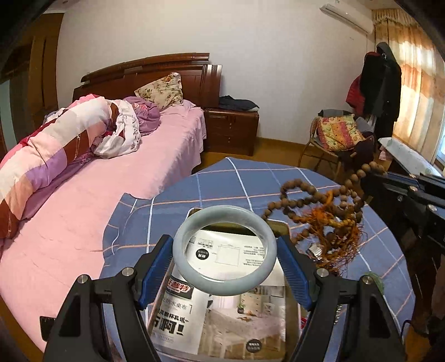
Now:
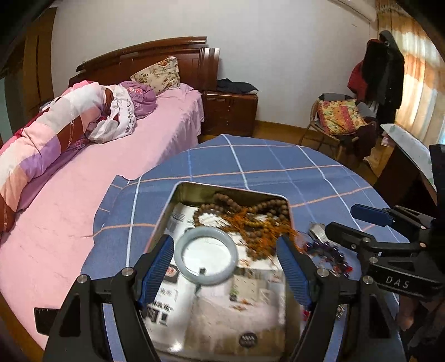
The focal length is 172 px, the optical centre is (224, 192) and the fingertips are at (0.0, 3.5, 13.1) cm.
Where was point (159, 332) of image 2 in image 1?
[176, 341]
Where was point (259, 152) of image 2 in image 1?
[262, 176]
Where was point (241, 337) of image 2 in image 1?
[248, 344]
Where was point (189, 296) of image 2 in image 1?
[202, 310]
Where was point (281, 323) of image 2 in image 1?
[282, 331]
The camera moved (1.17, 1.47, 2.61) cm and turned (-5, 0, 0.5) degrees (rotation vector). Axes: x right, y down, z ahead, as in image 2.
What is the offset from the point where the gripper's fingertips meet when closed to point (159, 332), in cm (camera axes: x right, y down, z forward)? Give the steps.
Match in image 1: (176, 341)
Lens distortion: too large to triangulate
Depth by eye ~ 11.4 cm
Right of the camera ~ -6.2 cm
Down from the camera ~ 13.4 cm
From the fingertips = (right, down, depth) - fingertips = (-6.2, 13.4, 11.4) - (0.0, 3.5, 13.1) = (-6.2, 9.9, -1.7) cm
Would the fingertips close on that exact spot? no
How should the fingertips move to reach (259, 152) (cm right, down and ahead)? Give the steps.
Match in image 1: (262, 176)
Lens distortion: small
Corrected for the turn = (262, 176) rotated by (5, 0, -0.5) degrees = (262, 160)
Disparity in y = 160 - 152 = 8 px, too small to triangulate
Depth by eye ~ 35.8 cm
Right of the camera ~ 7.6 cm
Down from the camera ~ -8.6 cm
From the fingertips = (right, down, depth) - fingertips = (7.6, -8.6, 35.8) - (0.0, 3.5, 13.1) = (7.6, -12.1, 22.7) cm
Would the fingertips close on that exact spot? no
